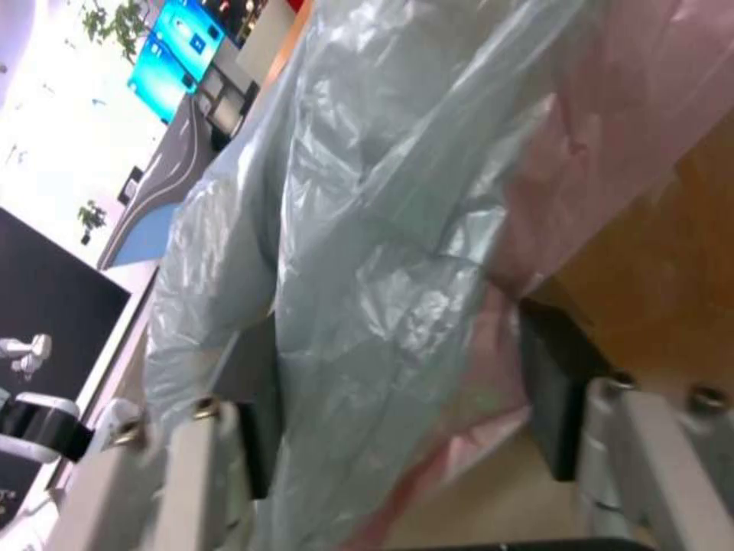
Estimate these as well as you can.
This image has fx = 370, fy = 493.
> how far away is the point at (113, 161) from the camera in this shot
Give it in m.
About 5.45 metres
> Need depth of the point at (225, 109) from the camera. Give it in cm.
About 629 centimetres
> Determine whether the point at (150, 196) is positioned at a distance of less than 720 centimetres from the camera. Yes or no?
Yes
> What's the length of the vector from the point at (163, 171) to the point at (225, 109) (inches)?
About 52 inches
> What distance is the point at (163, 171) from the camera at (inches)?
About 224 inches
